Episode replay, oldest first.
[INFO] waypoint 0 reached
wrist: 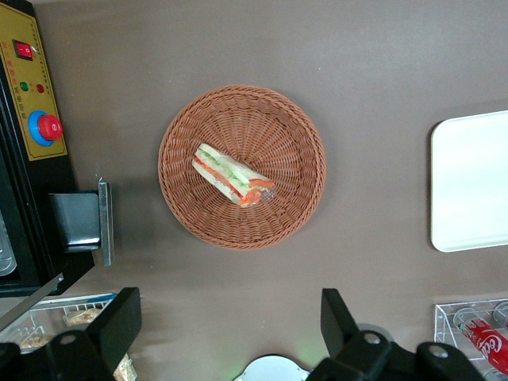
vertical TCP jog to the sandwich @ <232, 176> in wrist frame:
1.0 inches up
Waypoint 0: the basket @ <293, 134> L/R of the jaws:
Right
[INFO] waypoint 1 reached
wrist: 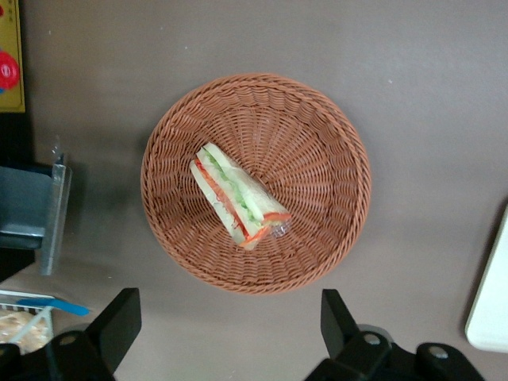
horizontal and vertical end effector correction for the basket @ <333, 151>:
4.5 inches right / 2.7 inches up
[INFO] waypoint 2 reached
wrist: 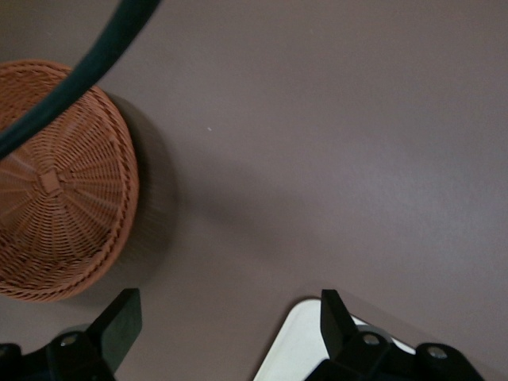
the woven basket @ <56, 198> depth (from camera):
15.9 inches
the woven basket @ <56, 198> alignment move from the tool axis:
9.9 inches left / 0.3 inches up
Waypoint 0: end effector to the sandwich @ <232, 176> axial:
13.1 inches
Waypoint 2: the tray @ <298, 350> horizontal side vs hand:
Right
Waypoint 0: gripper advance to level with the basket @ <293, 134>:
16.1 inches
